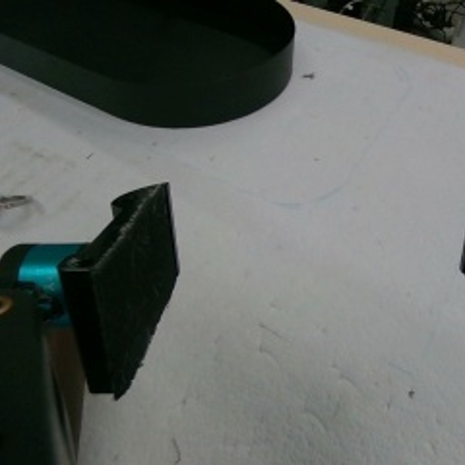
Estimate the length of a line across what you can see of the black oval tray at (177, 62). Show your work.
Real size ≈ 21.1 cm
Edges: (0, 63), (291, 63)
Apparent size = 291 − 0 = 291 px
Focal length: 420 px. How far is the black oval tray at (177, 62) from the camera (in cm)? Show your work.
Distance = focal length × real size ÷ apparent size = 420 × 21.1 ÷ 291 = 30.5 cm
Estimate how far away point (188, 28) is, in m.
0.345
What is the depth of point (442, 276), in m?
0.195
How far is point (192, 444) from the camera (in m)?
0.146
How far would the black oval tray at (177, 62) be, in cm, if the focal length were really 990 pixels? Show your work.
Distance = focal length × real size ÷ apparent size = 990 × 21.1 ÷ 291 = 71.8 cm
